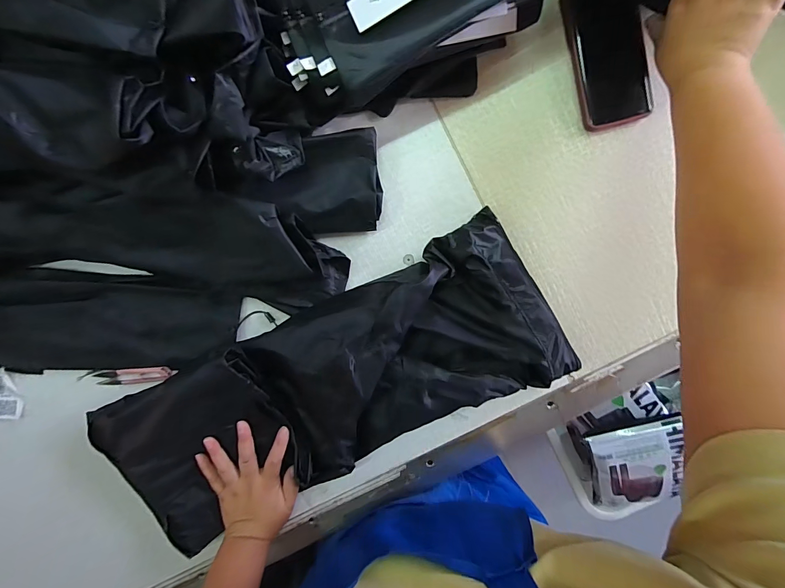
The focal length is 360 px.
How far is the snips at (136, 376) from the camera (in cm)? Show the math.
Edges: (87, 375), (174, 370)
True span ≈ 11.5 cm
Apparent span = √((174 - 87)² + (375 - 370)²) = 87 px
Depth = focal length · true span / apparent span = 360 · 11.5 / 87 = 47.6 cm
